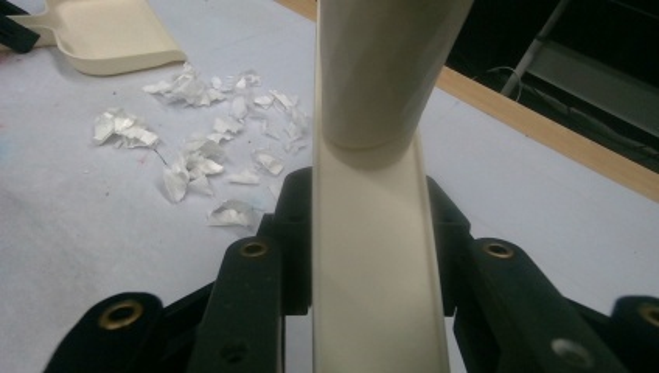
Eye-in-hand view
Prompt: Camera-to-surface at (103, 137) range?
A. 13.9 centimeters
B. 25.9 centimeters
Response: B.

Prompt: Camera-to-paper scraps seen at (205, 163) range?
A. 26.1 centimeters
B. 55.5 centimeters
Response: A.

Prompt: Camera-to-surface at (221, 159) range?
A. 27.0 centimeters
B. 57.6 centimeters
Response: A.

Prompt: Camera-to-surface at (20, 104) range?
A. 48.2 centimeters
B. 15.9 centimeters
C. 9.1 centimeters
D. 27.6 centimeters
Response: D.

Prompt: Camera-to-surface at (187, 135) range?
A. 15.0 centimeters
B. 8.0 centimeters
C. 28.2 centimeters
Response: C.

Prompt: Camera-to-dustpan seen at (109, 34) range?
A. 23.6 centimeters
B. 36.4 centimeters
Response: B.

